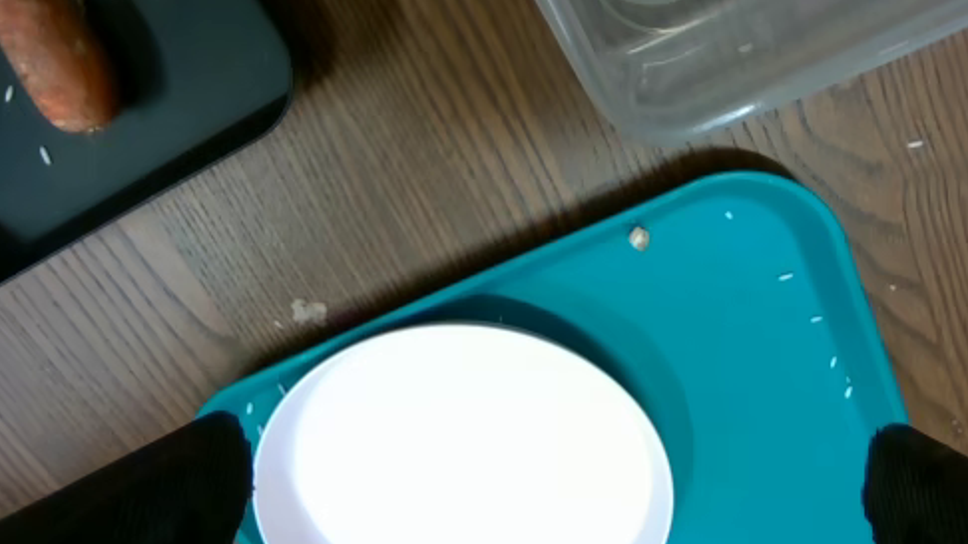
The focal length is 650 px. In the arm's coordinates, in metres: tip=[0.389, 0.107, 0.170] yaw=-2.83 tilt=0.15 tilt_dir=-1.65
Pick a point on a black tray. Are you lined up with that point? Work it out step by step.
Black tray: at (192, 40)
Spot straight below the gripper: (536, 168)
Gap right in the picture ≈ -0.128 m
Gap up in the picture ≈ 0.049 m
Picture right, in the arm's axes = (cos(yaw), sin(yaw)) = (cos(-2.83), sin(-2.83)) = (-0.952, -0.307)
Picture up, in the arm's axes = (-sin(yaw), cos(yaw)) = (0.307, -0.952)
Move = gap right × picture right + gap up × picture up = -0.128 × (-0.952, -0.307) + 0.049 × (0.307, -0.952) = (0.137, -0.007) m
New position = tip + move = (0.389, 0.107) + (0.137, -0.007) = (0.526, 0.100) m
Distance to move = √(0.137² + (-0.007)²) = 0.137 m
Lined up (within 0.02 m)? 0.137 ≥ 0.02, so no
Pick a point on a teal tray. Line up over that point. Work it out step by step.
Teal tray: at (720, 317)
Spot straight below the gripper: (536, 168)
Gap right in the picture ≈ 0.080 m
Gap up in the picture ≈ -0.067 m
Picture right, in the arm's axes = (cos(yaw), sin(yaw)) = (cos(-2.83), sin(-2.83)) = (-0.952, -0.307)
Picture up, in the arm's axes = (-sin(yaw), cos(yaw)) = (0.307, -0.952)
Move = gap right × picture right + gap up × picture up = 0.080 × (-0.952, -0.307) + (-0.067) × (0.307, -0.952) = (-0.097, 0.039) m
New position = tip + move = (0.389, 0.107) + (-0.097, 0.039) = (0.292, 0.146) m
Distance to move = √((-0.097)² + 0.039²) = 0.105 m
Lined up before moving (within 0.02 m)? 0.105 ≥ 0.02, so no
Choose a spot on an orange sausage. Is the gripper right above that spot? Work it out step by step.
Orange sausage: at (46, 38)
Spot straight below the gripper: (536, 168)
Gap right in the picture ≈ -0.164 m
Gap up in the picture ≈ 0.051 m
Picture right, in the arm's axes = (cos(yaw), sin(yaw)) = (cos(-2.83), sin(-2.83)) = (-0.952, -0.307)
Picture up, in the arm's axes = (-sin(yaw), cos(yaw)) = (0.307, -0.952)
Move = gap right × picture right + gap up × picture up = -0.164 × (-0.952, -0.307) + 0.051 × (0.307, -0.952) = (0.172, 0.002) m
New position = tip + move = (0.389, 0.107) + (0.172, 0.002) = (0.561, 0.109) m
Distance to move = √(0.172² + 0.002²) = 0.172 m
Lined up (within 0.02 m)? 0.172 ≥ 0.02, so no
